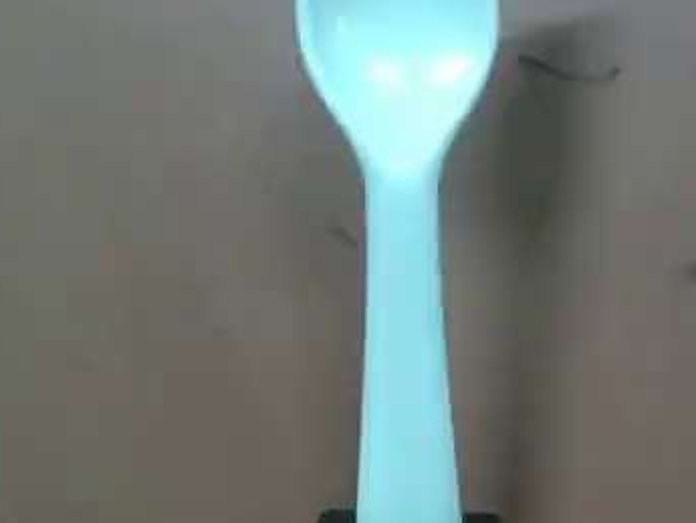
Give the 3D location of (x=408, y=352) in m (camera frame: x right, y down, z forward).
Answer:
(0.010, 0.015, 0.129)

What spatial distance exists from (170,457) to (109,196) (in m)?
0.066

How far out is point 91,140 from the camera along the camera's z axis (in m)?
0.200

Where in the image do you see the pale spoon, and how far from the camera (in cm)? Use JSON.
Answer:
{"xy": [396, 116], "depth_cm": 13.1}

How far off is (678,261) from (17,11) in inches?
6.62

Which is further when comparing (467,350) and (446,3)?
(467,350)

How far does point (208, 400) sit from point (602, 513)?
0.316 feet

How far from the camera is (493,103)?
157 mm

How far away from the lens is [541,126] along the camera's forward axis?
0.154m

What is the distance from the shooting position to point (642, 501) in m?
0.153

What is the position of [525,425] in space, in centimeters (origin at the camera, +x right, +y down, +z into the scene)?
(3.8, 3.5, 16.2)

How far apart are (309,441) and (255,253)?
0.045 m

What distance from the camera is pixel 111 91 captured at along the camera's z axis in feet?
0.643

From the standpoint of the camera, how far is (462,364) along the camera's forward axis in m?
0.166

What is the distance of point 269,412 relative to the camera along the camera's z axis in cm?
18.8

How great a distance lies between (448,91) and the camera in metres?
0.130

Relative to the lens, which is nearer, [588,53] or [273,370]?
[588,53]

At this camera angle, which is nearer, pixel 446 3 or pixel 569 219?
pixel 446 3
